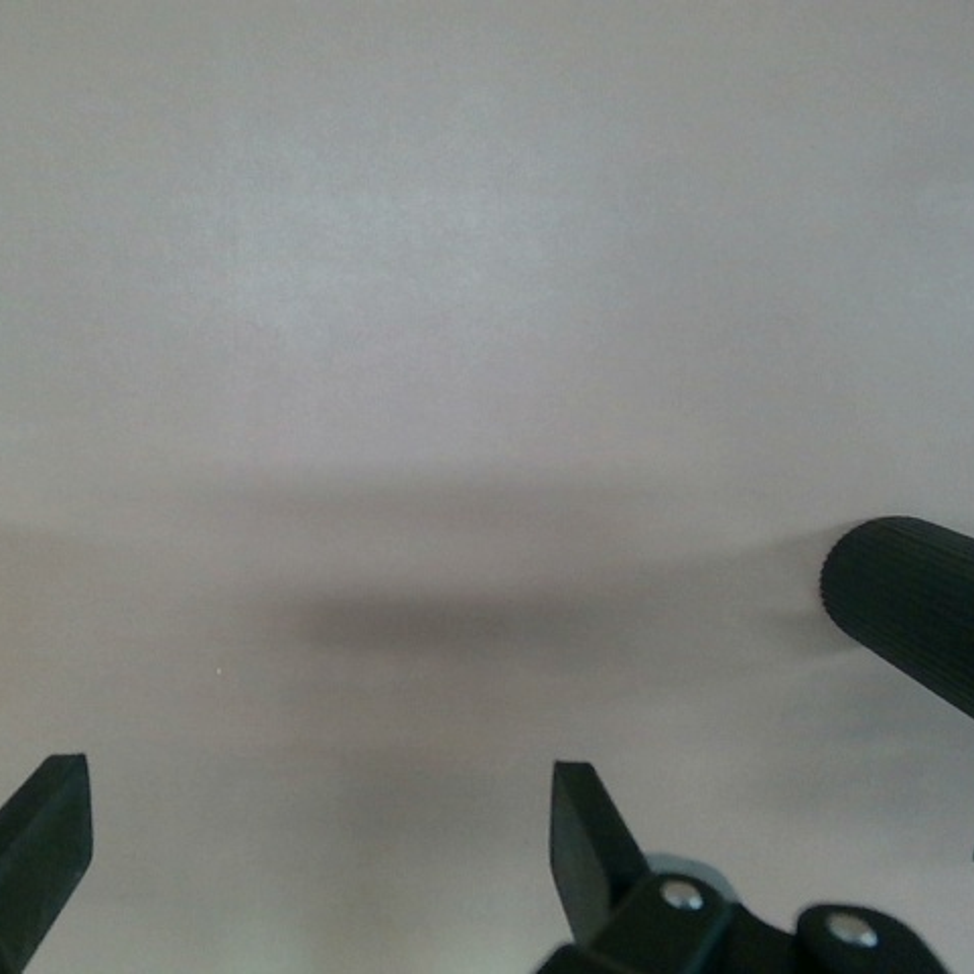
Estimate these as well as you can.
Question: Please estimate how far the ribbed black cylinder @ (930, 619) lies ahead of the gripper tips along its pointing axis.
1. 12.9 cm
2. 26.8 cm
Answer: 2

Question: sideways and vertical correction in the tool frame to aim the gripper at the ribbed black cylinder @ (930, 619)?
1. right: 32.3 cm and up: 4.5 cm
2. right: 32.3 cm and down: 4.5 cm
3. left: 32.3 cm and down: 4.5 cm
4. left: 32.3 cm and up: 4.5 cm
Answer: 2

